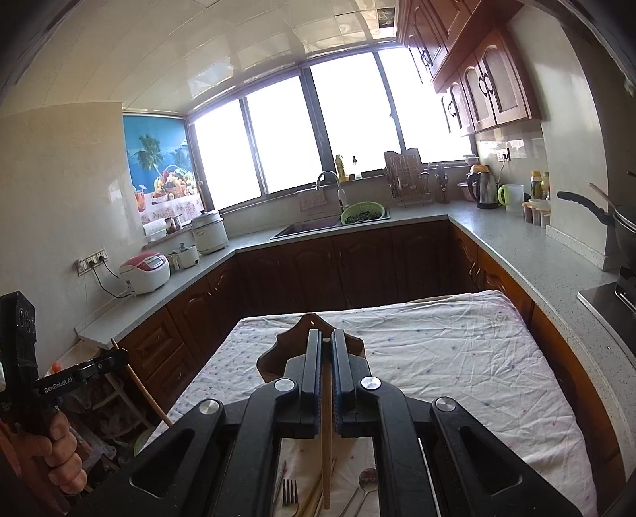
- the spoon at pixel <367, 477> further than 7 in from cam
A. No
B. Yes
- B.
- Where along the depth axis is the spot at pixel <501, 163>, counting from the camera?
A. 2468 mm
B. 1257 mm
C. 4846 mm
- B.
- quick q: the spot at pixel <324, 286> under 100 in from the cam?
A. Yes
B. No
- A.
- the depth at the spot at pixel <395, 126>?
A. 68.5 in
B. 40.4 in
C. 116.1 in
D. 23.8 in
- A.
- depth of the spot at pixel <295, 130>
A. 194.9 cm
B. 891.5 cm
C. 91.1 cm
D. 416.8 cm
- A.
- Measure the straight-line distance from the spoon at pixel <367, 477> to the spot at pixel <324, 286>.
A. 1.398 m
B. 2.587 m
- A.
